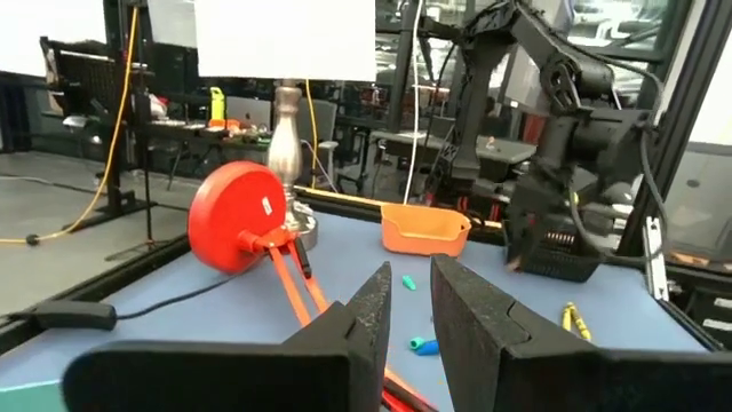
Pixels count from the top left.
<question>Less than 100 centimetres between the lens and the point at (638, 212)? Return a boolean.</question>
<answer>True</answer>
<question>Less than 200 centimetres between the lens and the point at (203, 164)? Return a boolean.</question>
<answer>False</answer>
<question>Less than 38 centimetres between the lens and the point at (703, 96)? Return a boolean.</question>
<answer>False</answer>
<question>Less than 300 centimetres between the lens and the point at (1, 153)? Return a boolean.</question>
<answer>False</answer>
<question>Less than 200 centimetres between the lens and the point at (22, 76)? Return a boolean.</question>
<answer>False</answer>
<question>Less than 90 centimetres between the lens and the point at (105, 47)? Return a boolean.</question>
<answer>False</answer>
